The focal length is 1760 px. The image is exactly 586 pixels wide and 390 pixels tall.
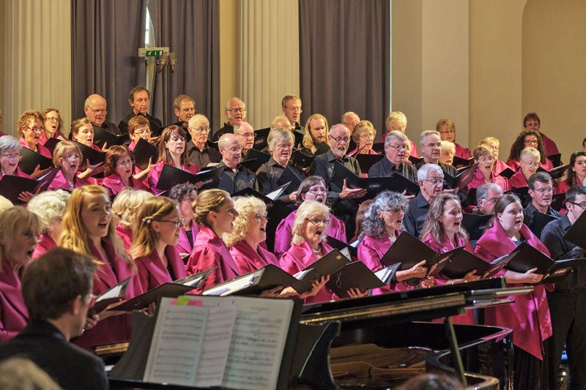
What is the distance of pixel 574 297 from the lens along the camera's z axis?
10653 millimetres

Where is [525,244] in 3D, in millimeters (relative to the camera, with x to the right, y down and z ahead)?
(1230, 263, 9297)

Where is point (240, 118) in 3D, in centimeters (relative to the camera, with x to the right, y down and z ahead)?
(-46, -67, 1541)

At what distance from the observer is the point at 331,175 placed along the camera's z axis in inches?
505

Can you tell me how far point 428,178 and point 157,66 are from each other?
6.53 metres

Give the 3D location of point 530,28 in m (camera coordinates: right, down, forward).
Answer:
(3.03, -2.12, 22.43)

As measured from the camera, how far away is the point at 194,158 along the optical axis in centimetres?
1343

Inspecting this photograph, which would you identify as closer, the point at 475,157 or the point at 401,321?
the point at 401,321

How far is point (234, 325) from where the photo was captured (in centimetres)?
495

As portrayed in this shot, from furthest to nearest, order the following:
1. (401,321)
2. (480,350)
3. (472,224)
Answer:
1. (472,224)
2. (480,350)
3. (401,321)

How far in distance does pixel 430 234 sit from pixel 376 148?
4791 millimetres

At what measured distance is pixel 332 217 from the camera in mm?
11451

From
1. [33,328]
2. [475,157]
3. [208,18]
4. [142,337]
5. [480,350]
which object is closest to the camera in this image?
[33,328]

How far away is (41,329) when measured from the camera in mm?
4222

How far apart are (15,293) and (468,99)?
14.4 m

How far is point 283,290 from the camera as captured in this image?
8.17 m

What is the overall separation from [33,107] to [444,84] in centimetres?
632

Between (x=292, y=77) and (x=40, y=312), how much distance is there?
1411cm

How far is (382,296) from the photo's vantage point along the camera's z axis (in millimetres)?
6159

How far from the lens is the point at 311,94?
64.6 ft

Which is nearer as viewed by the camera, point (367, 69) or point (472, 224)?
point (472, 224)

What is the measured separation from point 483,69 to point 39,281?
16.9 m

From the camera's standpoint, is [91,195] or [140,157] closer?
[91,195]
